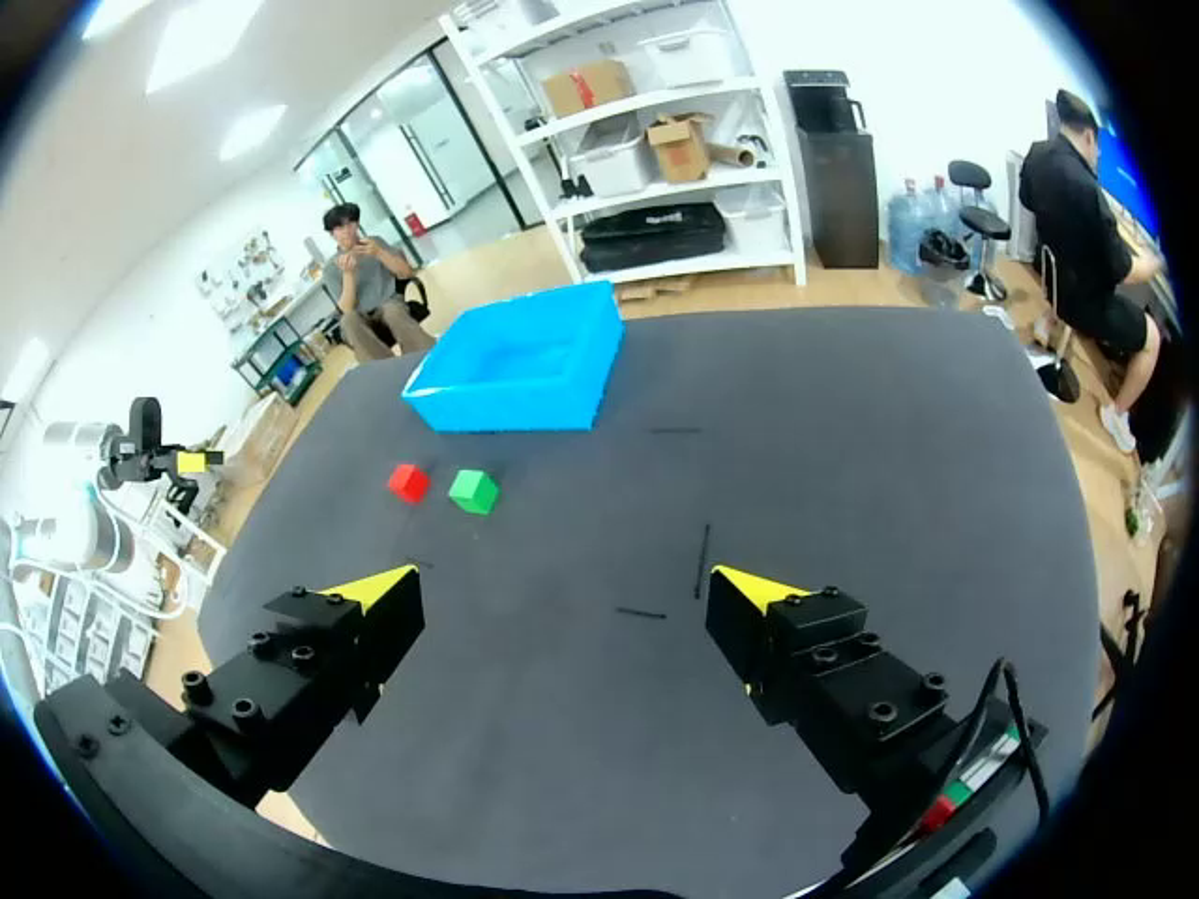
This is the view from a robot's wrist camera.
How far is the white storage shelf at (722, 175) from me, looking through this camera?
Approximately 49.8 inches
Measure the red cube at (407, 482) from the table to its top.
Approximately 1.0 inches
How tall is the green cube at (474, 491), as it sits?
Approximately 1.1 inches
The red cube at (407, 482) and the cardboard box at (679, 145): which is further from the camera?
The cardboard box
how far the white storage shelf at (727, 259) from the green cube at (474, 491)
Approximately 66.6 inches
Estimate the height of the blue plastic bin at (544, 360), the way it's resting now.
Approximately 2.9 inches
